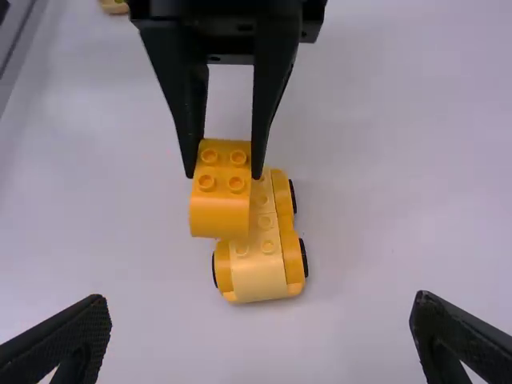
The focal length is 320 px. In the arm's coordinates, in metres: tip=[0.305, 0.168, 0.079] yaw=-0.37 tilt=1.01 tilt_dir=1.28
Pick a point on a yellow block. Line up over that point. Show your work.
Yellow block: at (221, 188)
Spot straight below the gripper: (281, 351)
Offset right in the picture ~ -0.024 m
Offset up in the picture ~ 0.071 m
Picture right, in the arm's axes = (cos(yaw), sin(yaw)) = (cos(-0.37), sin(-0.37)) = (0.932, -0.362)
Picture up, in the arm's axes = (-sin(yaw), cos(yaw)) = (0.362, 0.932)
Move = offset right * picture right + offset up * picture up = -0.024 * (0.932, -0.362) + 0.071 * (0.362, 0.932) = (0.003, 0.075) m
New position = tip + move = (0.305, 0.168) + (0.003, 0.075) = (0.308, 0.243) m
Distance to move = sqrt(0.003**2 + 0.075**2) = 0.075 m
Lined up to begin with (within 0.02 m)? 0.075 >= 0.02, so no
